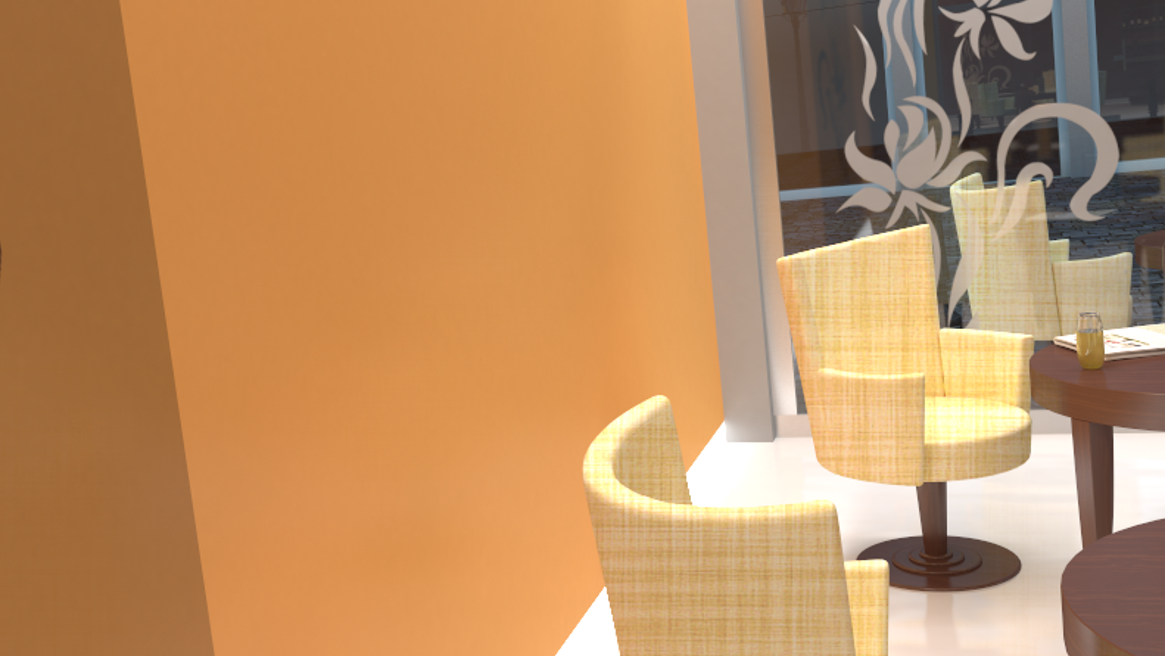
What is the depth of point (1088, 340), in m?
3.457
